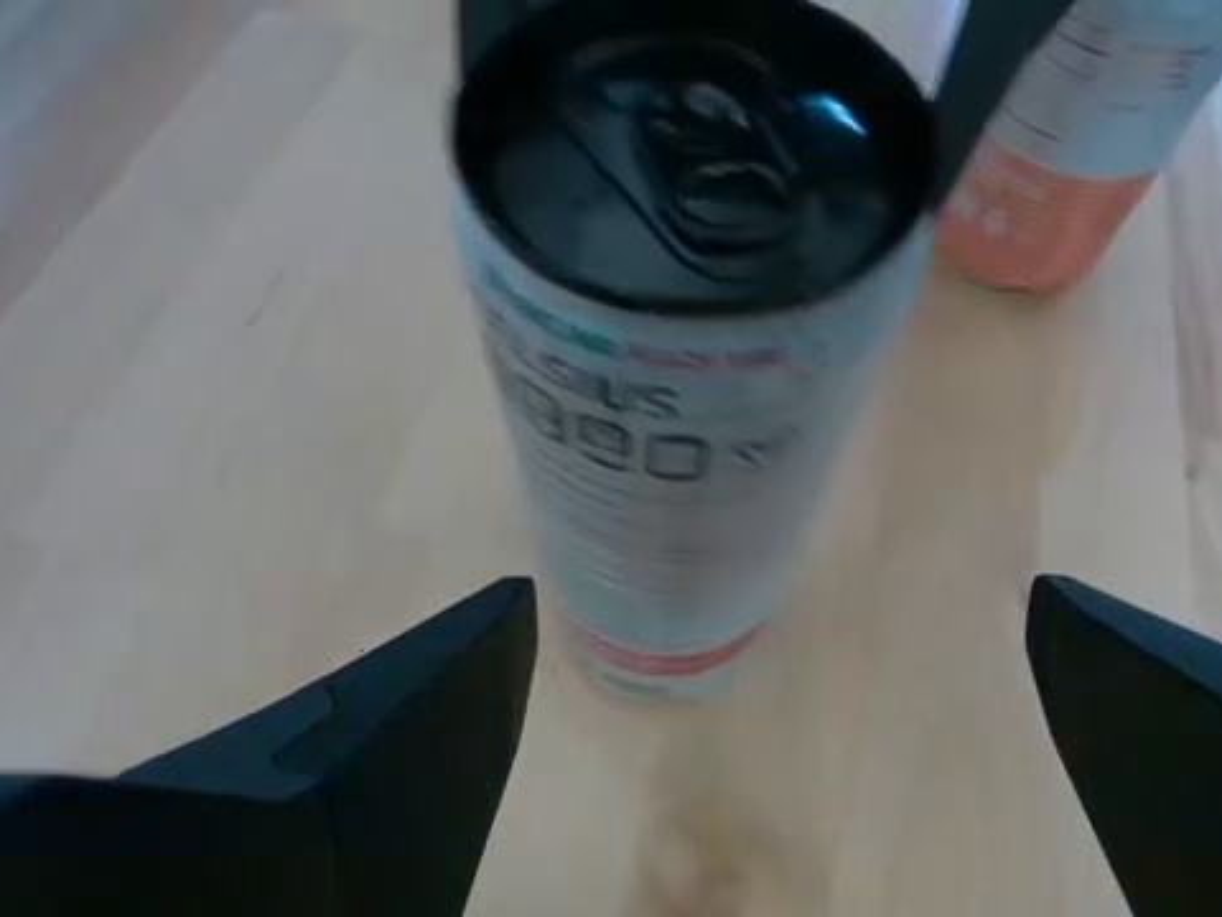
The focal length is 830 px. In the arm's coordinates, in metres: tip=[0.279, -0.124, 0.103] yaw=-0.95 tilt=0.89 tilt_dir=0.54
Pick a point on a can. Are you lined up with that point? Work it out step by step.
Can: at (691, 332)
Where the gripper would land if lowered straight down: (693, 771)
Gap right in the picture ≈ -0.014 m
Gap up in the picture ≈ 0.018 m
Picture right, in the arm's axes = (cos(yaw), sin(yaw)) = (cos(-0.95), sin(-0.95)) = (0.582, -0.813)
Picture up, in the arm's axes = (-sin(yaw), cos(yaw)) = (0.813, 0.582)
Move = gap right * picture right + gap up * picture up = -0.014 * (0.582, -0.813) + 0.018 * (0.813, 0.582) = (0.006, 0.022) m
Goal = tip + move = (0.279, -0.124) + (0.006, 0.022) = (0.285, -0.102) m
Length of the move = sqrt(0.006^2 + 0.022^2) = 0.023 m
Lined up (within 0.02 m)? 0.023 >= 0.02, so no
